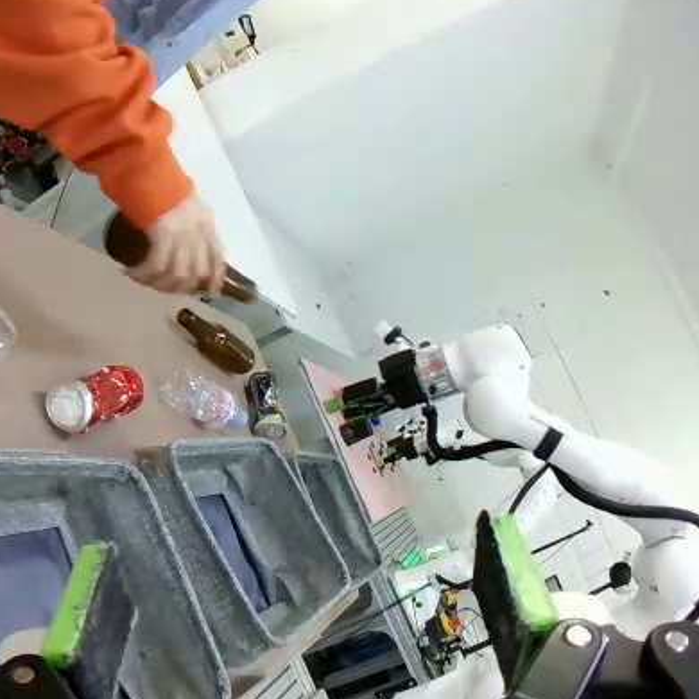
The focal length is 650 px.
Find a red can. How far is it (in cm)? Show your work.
Pixel: (97, 398)
Edge pixels: (86, 376), (104, 421)
Size in pixels = sqrt((104 - 86)**2 + (421 - 376)**2) = 48 px
Physical size ~ 4.7 cm
Depth = focal length * physical size / size in pixels = 650 * 4.7 / 48 = 63.6 cm
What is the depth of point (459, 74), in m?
2.252
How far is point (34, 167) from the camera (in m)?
2.392
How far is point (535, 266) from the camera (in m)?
3.412
